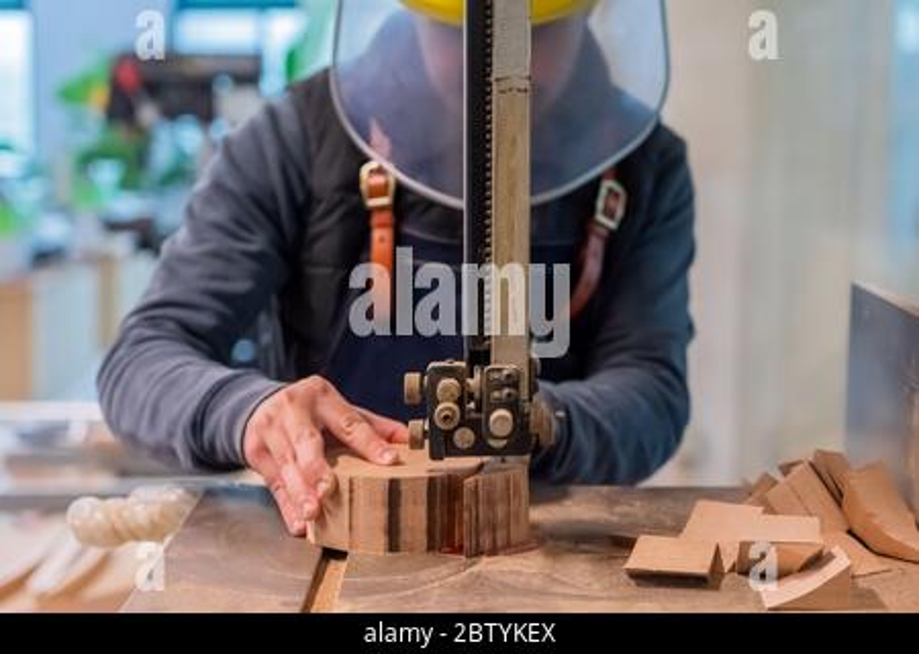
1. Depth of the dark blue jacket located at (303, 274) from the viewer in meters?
2.16 meters
